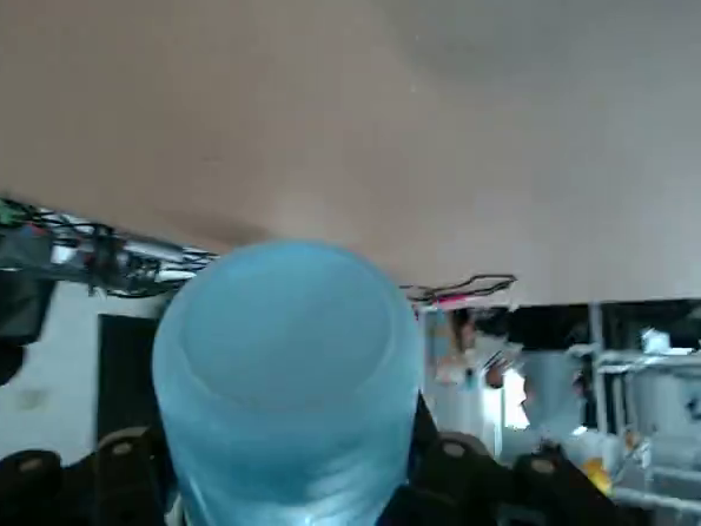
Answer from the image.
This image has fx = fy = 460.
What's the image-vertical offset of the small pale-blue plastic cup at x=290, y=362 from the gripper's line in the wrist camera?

3.6cm up

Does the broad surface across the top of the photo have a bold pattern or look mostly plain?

Mostly plain

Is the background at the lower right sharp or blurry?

Blurry

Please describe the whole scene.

A translucent light-blue, cup-like object is in front of the camera, with black gripper parts on either side of it. A broad, plain surface fills the top of the view, with a tangle of dark cables along its edge at the left. A cluttered room with pale metal framing shows in the background at the lower right.

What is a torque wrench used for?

It is used to tighten a bolt or nut to a set torque.

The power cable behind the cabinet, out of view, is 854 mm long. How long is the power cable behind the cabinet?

854 mm

